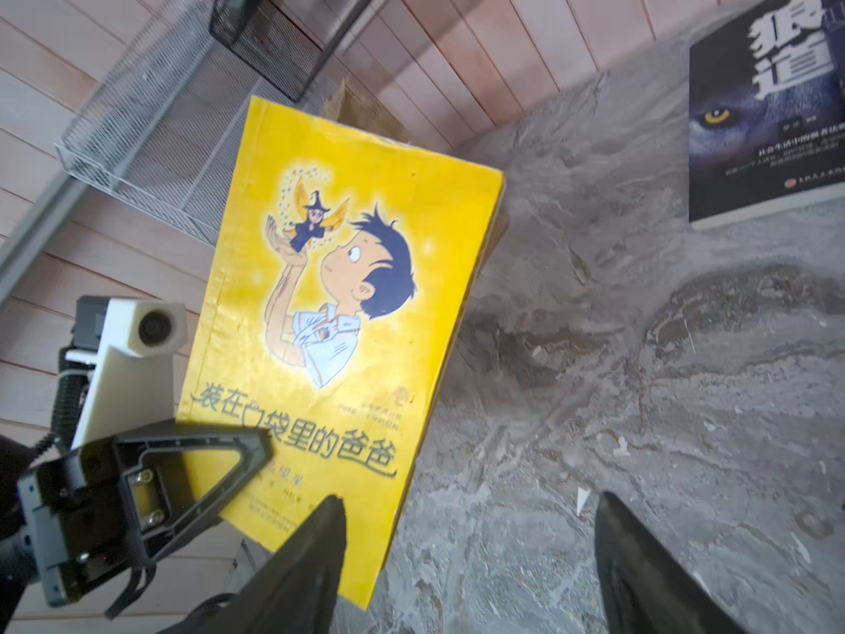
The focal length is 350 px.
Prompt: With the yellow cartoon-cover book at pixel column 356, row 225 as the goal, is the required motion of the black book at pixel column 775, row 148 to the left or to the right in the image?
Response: left

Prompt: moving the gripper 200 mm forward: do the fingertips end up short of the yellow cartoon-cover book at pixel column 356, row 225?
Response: no

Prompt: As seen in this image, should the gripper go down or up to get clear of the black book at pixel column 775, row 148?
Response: down

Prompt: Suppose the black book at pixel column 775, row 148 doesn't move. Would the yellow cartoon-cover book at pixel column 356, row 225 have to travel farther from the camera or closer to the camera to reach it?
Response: farther

